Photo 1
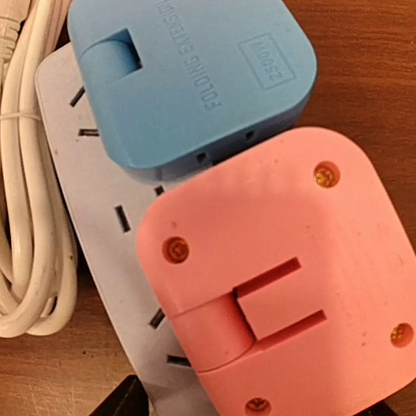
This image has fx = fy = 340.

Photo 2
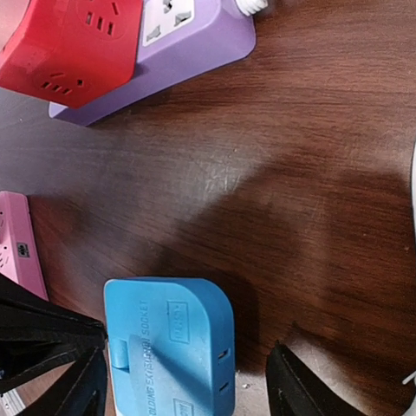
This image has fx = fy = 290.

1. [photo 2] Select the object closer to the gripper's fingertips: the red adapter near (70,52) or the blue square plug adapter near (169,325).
blue square plug adapter
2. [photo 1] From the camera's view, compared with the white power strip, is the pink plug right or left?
right
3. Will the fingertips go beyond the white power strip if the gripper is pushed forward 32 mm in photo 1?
Yes.
